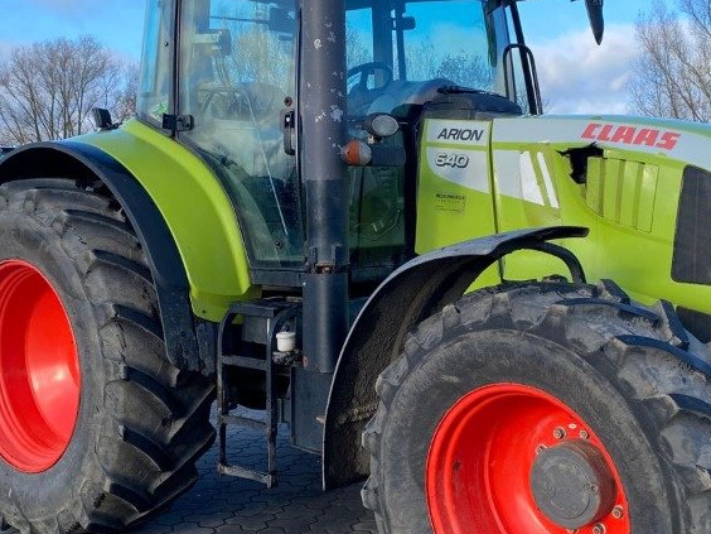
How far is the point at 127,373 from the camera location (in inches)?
155

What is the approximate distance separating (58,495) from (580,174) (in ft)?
8.13

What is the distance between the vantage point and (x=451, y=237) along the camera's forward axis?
4037 mm

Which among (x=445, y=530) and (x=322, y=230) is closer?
(x=445, y=530)

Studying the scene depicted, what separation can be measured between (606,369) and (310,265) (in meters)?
1.49

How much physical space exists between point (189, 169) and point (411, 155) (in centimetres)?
99

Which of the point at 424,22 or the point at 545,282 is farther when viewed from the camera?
the point at 424,22

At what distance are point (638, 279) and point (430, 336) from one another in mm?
897

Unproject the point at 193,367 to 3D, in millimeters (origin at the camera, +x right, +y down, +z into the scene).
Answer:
(-657, 411, 4081)

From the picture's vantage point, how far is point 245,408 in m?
4.54

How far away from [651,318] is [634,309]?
0.05 metres

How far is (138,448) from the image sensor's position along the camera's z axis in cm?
395

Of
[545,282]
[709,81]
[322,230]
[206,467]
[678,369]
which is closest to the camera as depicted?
[678,369]

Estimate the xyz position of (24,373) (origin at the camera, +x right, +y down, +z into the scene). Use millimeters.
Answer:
(-1611, 517, 4937)

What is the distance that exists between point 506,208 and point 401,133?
0.59 m

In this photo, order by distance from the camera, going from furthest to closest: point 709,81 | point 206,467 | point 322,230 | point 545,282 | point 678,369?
point 709,81 > point 206,467 > point 322,230 > point 545,282 > point 678,369

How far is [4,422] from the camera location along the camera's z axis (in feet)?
15.5

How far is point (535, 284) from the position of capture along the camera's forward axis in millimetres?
3039

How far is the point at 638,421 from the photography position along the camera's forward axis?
8.46 ft

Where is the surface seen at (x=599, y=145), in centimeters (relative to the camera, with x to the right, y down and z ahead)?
(89, -44, 360)

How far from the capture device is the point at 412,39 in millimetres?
4388

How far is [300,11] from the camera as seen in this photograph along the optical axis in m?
3.91

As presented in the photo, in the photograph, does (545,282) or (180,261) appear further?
(180,261)
